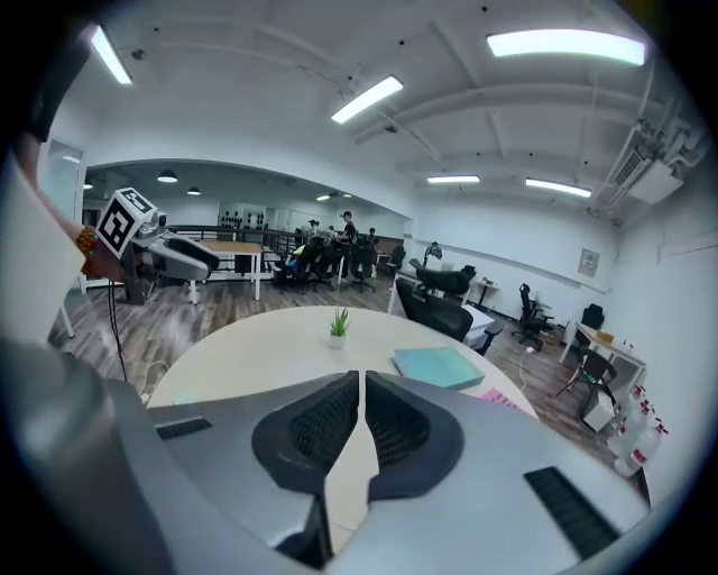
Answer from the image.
pixel (x=486, y=388) → pixel (x=470, y=256) length (centimetres): 479
pixel (x=467, y=248) distance to camera (centimetres): 424
camera range to pixel (x=434, y=246) (centimetres): 422
pixel (x=467, y=248) distance from pixel (x=369, y=184) (centimetres): 314
pixel (x=374, y=357) z-depth (centimetres): 51
pixel (x=470, y=256) observed depth (centimetres): 423
farther from viewpoint pixel (x=447, y=267) vs pixel (x=369, y=184): pixel (x=369, y=184)
